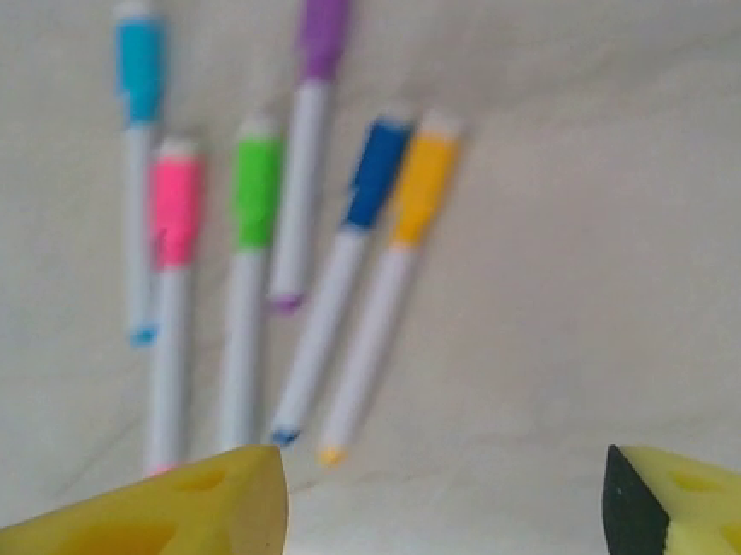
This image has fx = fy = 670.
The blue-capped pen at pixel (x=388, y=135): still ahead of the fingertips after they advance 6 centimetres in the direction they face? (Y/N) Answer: Y.
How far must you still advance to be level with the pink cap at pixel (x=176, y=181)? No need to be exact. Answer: I'd say 13 centimetres.
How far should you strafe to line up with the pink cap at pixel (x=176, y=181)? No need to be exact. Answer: 9 centimetres left, more or less.
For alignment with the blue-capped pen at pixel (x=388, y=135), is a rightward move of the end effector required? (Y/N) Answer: N.
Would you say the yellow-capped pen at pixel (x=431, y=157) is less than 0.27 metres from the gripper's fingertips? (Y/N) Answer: Y.
